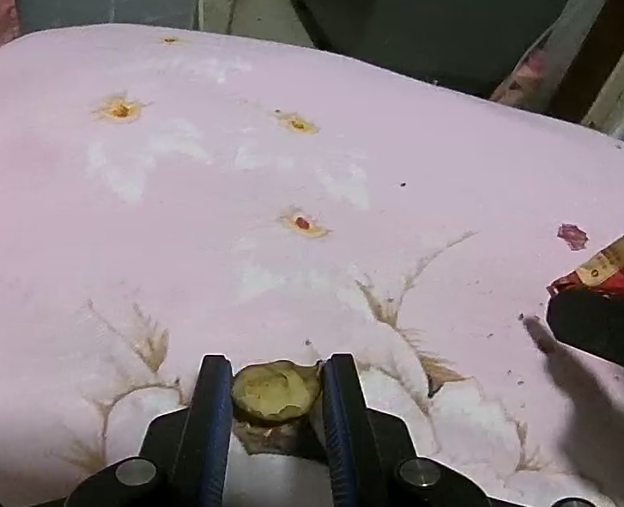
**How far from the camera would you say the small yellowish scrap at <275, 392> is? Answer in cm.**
12.2 centimetres

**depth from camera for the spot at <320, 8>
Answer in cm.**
119.3 centimetres

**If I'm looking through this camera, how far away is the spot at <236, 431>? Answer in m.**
0.119 metres

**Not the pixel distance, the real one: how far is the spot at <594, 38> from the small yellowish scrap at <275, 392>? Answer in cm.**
96.5 centimetres

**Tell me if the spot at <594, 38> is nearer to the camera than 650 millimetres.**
no

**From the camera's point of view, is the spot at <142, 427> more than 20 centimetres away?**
no

